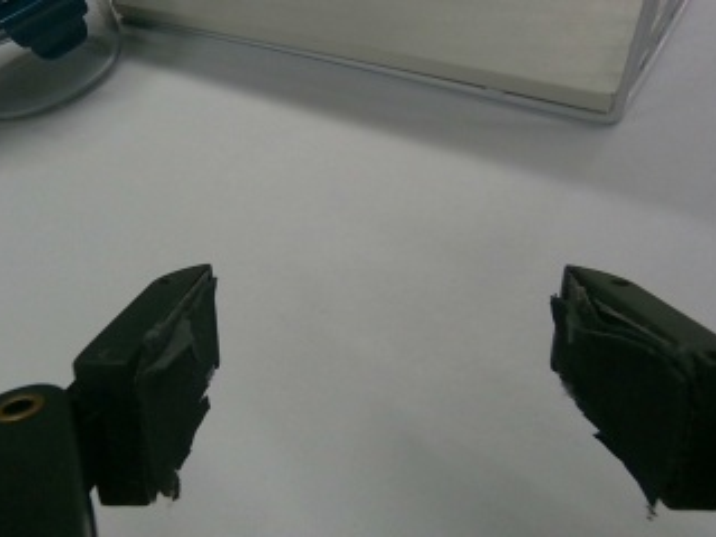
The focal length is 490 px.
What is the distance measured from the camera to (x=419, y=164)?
236 mm

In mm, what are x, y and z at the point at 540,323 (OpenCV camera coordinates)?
(66, 20, 177)

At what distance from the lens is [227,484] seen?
158 millimetres

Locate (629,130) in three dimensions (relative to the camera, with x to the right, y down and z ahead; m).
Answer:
(0.126, -0.064, 0.228)

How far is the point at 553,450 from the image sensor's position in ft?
0.493

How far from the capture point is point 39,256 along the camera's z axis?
0.238m

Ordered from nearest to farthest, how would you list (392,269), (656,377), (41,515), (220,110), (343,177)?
(41,515), (656,377), (392,269), (343,177), (220,110)

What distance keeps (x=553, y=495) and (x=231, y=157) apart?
0.703 ft

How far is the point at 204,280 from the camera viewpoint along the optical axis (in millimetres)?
93

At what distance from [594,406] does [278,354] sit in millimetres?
122

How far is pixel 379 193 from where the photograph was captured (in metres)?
0.228

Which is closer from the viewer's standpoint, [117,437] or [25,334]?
[117,437]

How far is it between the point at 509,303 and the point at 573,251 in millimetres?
36

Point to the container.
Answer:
[16,57]

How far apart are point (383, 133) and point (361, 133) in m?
0.012

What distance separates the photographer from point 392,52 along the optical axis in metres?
0.273

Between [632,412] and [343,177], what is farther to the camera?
[343,177]

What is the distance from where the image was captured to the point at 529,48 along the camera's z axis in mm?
253
